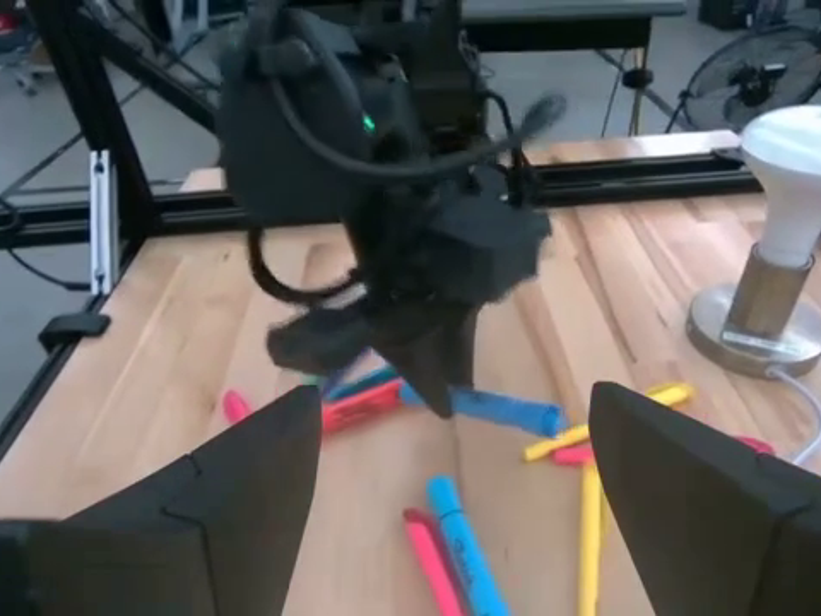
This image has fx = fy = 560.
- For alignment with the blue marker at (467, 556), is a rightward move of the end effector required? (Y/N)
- Y
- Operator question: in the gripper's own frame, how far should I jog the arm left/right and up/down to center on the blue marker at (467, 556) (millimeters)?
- You'd move 22 millimeters right and 176 millimeters down.
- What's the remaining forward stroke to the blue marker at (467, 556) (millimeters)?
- I'd say 141 millimeters.
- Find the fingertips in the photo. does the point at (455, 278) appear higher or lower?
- In the photo, the point at (455, 278) appears higher than the fingertips.
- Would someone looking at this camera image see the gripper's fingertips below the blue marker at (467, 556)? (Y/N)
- N.
